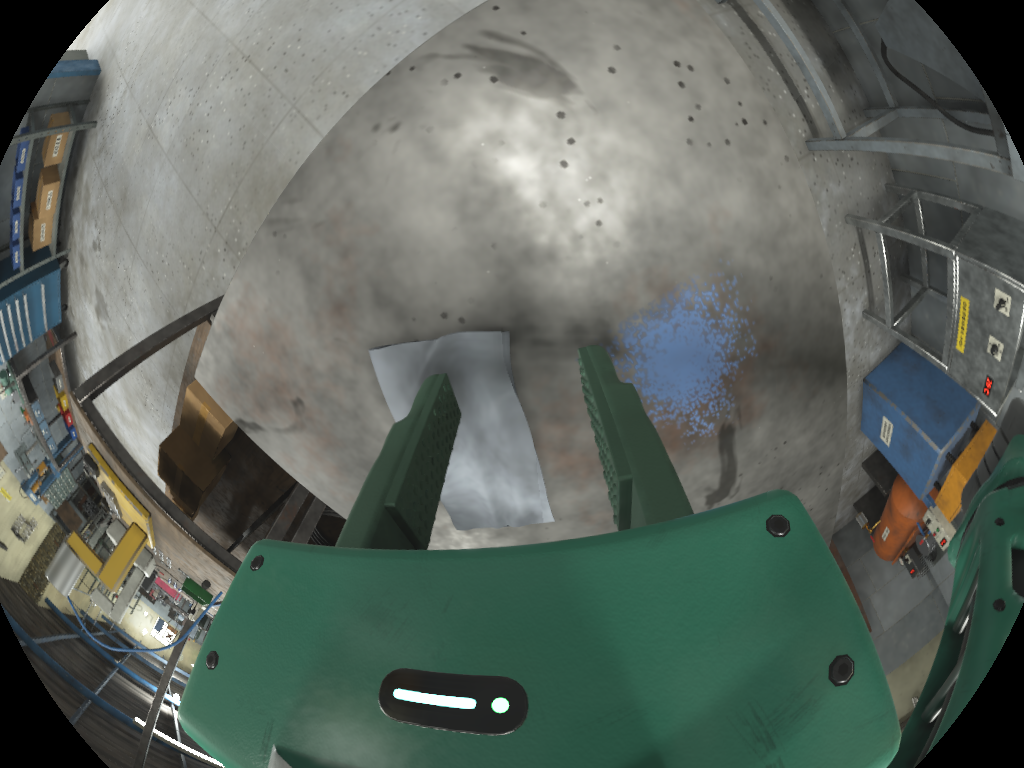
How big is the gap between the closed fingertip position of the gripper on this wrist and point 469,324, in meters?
0.065

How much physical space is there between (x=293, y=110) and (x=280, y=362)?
117.4 cm

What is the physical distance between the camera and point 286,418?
0.243 m

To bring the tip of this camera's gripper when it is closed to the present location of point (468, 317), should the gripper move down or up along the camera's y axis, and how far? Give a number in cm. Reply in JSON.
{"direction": "up", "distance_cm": 3.4}

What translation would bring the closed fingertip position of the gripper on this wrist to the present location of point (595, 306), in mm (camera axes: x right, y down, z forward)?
(47, -40, 42)

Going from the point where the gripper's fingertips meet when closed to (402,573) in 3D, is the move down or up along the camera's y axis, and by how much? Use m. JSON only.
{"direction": "down", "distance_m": 0.035}

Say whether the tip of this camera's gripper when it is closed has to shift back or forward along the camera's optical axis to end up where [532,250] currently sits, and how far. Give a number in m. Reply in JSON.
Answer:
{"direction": "forward", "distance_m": 0.027}

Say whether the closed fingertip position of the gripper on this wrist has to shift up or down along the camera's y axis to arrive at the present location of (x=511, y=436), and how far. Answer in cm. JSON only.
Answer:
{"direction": "down", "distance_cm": 4.1}

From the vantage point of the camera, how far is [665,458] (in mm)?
70

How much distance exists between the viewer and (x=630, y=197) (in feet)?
0.506

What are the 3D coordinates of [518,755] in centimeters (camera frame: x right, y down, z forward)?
(0.1, 4.0, 2.0)

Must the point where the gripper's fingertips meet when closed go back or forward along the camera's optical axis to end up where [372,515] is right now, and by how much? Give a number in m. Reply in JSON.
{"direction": "back", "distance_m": 0.073}

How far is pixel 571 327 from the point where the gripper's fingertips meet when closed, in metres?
0.066

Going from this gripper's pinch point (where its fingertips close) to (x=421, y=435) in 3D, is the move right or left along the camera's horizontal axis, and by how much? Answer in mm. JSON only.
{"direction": "left", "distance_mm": 30}

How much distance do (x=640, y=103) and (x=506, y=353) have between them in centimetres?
16.8

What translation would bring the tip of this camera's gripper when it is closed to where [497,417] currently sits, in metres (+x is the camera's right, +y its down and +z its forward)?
(-0.012, 0.027, 0.076)

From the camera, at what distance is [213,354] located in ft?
0.702

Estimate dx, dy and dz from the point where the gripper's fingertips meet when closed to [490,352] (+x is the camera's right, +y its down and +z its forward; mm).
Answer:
(-15, -14, 54)

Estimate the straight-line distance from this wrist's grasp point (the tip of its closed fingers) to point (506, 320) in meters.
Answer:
0.059

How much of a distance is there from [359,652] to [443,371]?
183 millimetres
